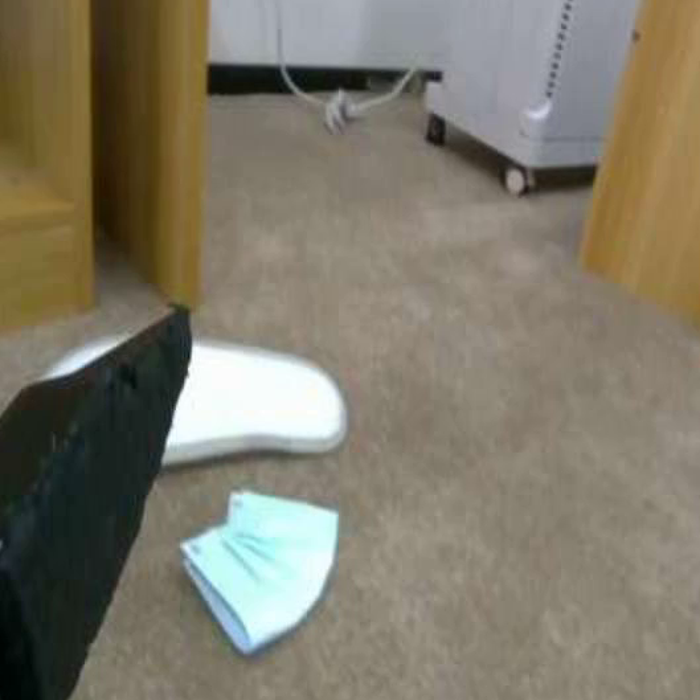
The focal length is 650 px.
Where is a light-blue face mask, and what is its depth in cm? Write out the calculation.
Pixel: (266, 563)
Edge pixels: (212, 614), (317, 506)
Size in pixels = sqrt((317 - 212)^2 + (614 - 506)^2) = 151 px
Physical size: about 11.4 cm
Depth = focal length * physical size / size in pixels = 650 * 11.4 / 151 = 49.1 cm
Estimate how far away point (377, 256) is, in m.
0.97
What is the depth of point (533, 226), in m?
1.22
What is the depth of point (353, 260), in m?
0.94
